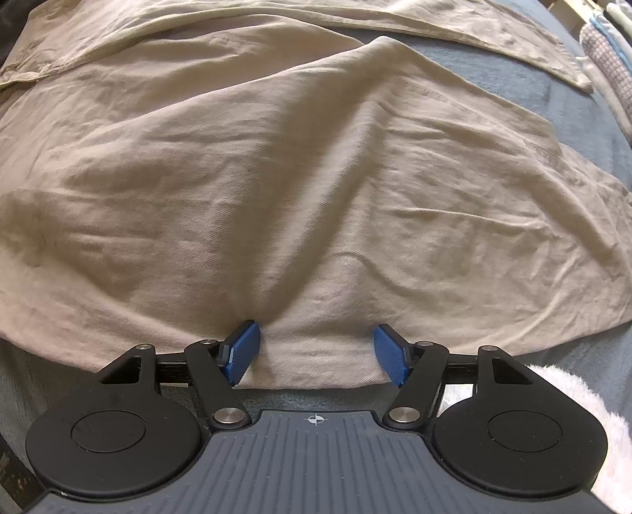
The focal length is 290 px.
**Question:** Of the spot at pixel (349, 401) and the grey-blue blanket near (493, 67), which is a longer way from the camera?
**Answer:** grey-blue blanket near (493, 67)

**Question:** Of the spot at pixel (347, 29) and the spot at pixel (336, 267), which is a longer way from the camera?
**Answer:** spot at pixel (347, 29)

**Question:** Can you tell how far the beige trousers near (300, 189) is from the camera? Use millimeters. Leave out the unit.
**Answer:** 160

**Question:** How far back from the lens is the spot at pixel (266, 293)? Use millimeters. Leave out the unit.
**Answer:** 151

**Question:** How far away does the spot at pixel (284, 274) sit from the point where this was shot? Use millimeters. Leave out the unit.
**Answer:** 152

